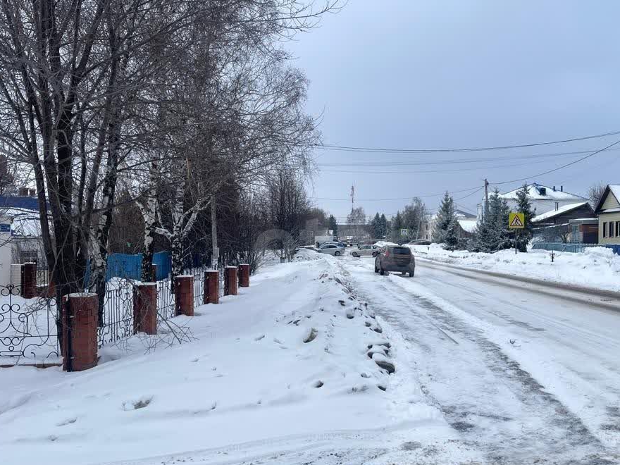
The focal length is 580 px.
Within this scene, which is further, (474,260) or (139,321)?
(474,260)

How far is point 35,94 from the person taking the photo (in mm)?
7519

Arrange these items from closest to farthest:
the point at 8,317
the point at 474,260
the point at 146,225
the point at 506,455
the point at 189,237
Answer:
the point at 506,455 → the point at 8,317 → the point at 146,225 → the point at 189,237 → the point at 474,260

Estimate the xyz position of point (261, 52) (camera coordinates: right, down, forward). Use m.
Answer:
(-0.72, -2.69, 8.76)

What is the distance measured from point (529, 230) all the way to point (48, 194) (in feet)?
157

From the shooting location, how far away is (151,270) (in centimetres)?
1812

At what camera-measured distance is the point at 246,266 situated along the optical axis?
68.5 ft

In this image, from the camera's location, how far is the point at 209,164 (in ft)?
28.3

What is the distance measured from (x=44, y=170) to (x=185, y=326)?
4.37 m

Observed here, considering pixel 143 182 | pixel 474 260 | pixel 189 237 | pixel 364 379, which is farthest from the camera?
pixel 474 260

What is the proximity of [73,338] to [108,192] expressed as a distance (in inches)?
113

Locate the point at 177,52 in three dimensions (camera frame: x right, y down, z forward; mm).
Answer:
(-1697, -2314, 7629)

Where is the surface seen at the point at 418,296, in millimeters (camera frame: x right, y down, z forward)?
(3154, 1878, 16767)

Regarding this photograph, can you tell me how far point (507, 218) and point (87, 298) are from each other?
44.5 metres

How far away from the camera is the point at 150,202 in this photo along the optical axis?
1220cm

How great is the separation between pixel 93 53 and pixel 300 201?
4128 cm

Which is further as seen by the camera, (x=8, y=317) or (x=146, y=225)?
(x=146, y=225)

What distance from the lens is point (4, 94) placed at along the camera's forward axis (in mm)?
7393

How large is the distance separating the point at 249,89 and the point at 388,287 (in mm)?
10908

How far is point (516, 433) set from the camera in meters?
5.07

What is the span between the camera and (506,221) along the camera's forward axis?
47.4 metres

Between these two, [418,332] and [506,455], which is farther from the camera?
[418,332]

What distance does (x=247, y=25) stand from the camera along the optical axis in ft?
26.0
